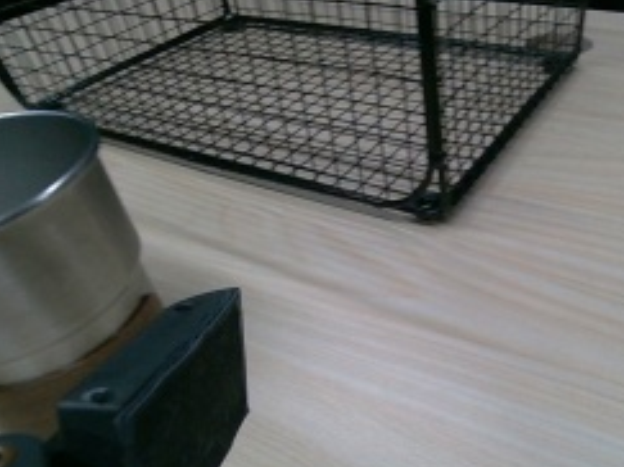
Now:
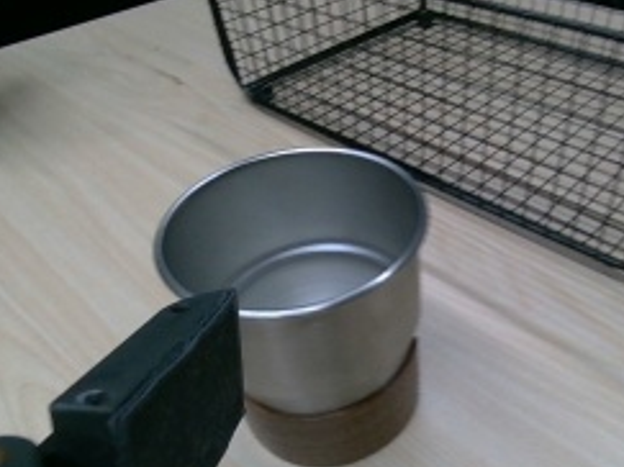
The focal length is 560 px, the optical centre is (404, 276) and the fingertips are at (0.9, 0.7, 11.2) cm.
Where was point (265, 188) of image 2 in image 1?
out of view
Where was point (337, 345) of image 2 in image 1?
[32, 277]
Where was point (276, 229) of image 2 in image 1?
out of view
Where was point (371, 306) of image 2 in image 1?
[44, 229]
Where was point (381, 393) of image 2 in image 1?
[110, 342]
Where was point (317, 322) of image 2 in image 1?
out of view
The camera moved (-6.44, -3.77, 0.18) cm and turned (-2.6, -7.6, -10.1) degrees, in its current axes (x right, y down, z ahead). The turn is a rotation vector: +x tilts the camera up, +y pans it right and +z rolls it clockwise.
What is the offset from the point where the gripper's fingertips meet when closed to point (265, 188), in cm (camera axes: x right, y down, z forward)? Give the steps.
Match in image 1: out of view, so can't triangulate
Estimated depth ≈ 19.5 cm
Right of the camera = (x - centre x) × depth / focal length = (265 - 404) × 19.5 / 560 = -4.8 cm
Down from the camera = (y - centre y) × depth / focal length = (188 - 276) × 19.5 / 560 = -3.1 cm
From the fingertips = (right, down, depth) - fingertips = (-4.8, -3.1, 19.5) - (0.9, 0.7, 11.2) = (-5.7, -3.8, 8.3) cm
Between the fingers? no
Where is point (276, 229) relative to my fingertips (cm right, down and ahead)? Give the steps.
Match in image 1: out of view, so can't triangulate
Estimated depth ≈ 20.5 cm
Right of the camera = (x - centre x) × depth / focal length = (276 - 404) × 20.5 / 560 = -4.7 cm
Down from the camera = (y - centre y) × depth / focal length = (229 - 276) × 20.5 / 560 = -1.7 cm
From the fingertips = (right, down, depth) - fingertips = (-4.7, -1.7, 20.5) - (0.9, 0.7, 11.2) = (-5.6, -2.4, 9.3) cm
Between the fingers? no
